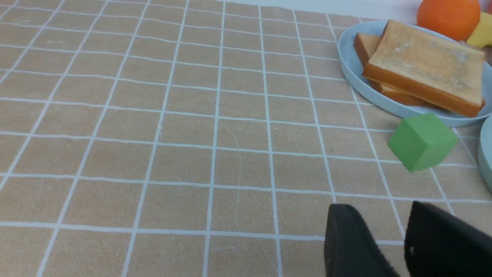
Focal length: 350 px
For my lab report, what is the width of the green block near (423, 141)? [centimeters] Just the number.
4.7
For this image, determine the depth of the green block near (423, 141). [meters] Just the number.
0.282
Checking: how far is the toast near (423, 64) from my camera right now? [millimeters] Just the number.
362
